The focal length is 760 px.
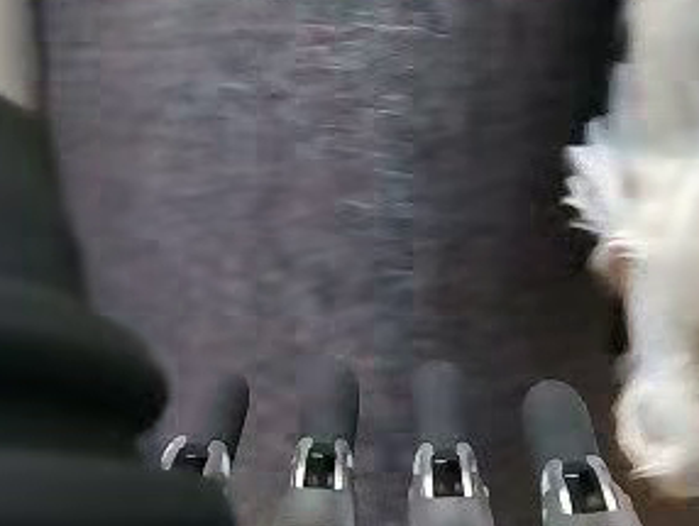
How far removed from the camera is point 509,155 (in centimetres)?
30.6

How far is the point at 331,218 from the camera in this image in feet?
1.027

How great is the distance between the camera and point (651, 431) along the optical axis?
9.48 inches

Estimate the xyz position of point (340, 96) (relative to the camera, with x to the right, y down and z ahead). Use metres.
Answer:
(-0.004, -0.068, 0.303)

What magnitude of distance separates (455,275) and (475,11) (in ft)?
0.342

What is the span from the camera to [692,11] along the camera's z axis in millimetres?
234

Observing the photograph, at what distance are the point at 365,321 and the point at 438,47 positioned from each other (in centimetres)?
11.1

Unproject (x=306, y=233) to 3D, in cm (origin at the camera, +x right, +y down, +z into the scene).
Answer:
(-1.9, -1.3, 32.4)

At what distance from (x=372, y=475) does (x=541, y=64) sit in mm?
181

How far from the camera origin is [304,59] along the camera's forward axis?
1.037ft

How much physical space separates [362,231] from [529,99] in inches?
3.43

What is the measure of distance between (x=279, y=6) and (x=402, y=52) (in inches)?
2.72

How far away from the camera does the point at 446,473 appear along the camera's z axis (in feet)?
0.438

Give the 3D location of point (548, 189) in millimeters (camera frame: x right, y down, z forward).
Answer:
(84, -32, 320)

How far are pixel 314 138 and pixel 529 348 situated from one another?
0.133 m

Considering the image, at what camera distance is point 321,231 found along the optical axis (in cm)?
31.7

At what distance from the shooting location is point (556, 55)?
0.309 m

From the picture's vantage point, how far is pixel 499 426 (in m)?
0.334
